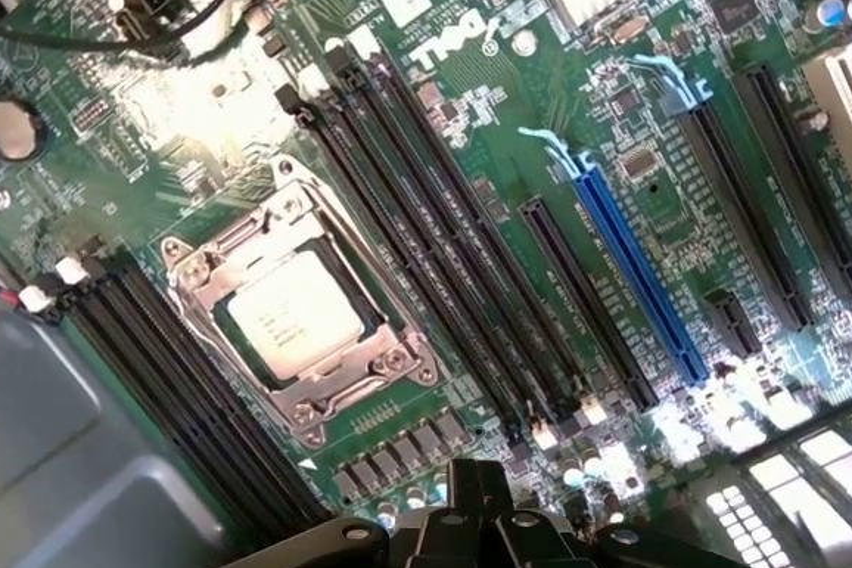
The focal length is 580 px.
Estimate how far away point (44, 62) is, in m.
0.207
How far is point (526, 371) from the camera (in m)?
0.225
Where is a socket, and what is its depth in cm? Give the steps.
Position in the image: (302, 310)
Endpoints: (232, 220), (358, 402)
Apparent size = √((358 - 232)² + (402 - 220)²) = 221 px
Physical size ≈ 8.4 cm
Distance from the camera = focal length × physical size / apparent size = 580 × 8.4 / 221 = 22.0 cm
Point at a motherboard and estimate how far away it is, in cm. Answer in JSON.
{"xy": [653, 183], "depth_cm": 20.3}
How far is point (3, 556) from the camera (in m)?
0.177
